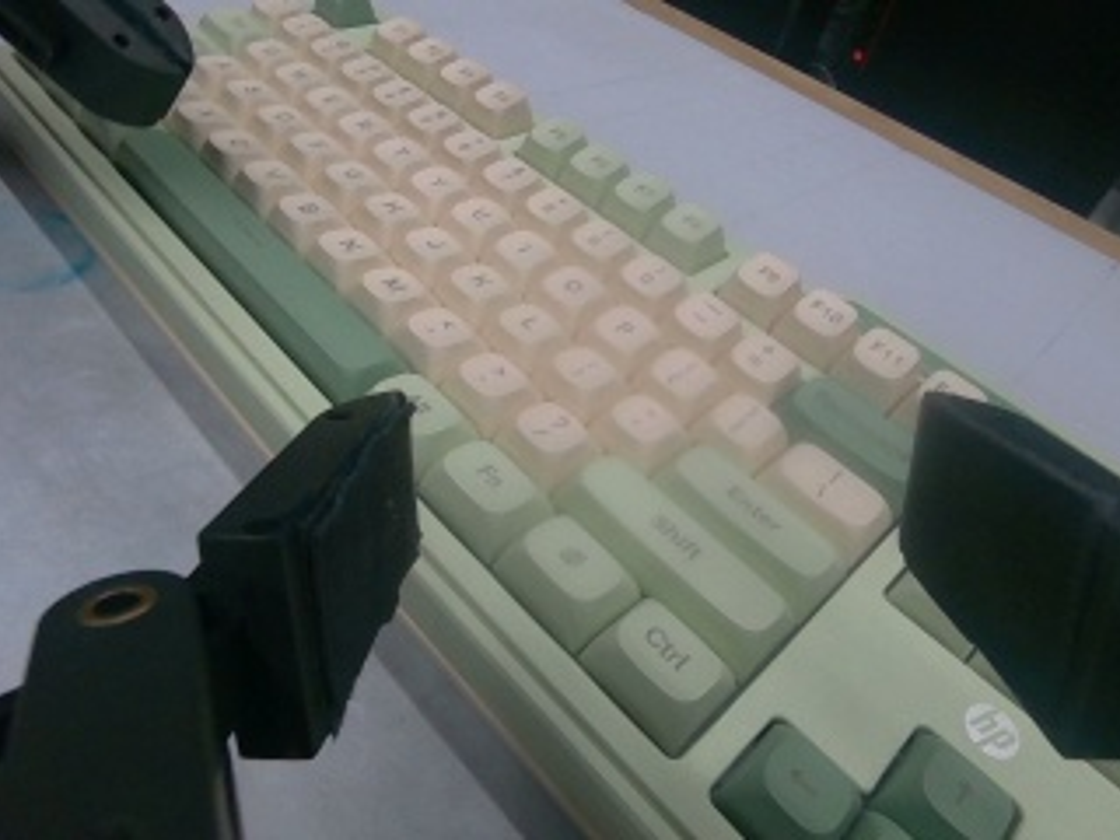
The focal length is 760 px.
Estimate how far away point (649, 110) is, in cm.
36.6
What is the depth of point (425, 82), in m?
0.259
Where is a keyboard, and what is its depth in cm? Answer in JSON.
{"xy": [372, 232], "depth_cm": 19.9}
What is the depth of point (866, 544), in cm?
15.6
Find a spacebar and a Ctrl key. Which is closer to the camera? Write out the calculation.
Spacebar: at (330, 341), depth: about 16.4 cm
Ctrl key: at (649, 663), depth: about 12.6 cm
Compare the depths: 12.6 < 16.4
Closer: Ctrl key
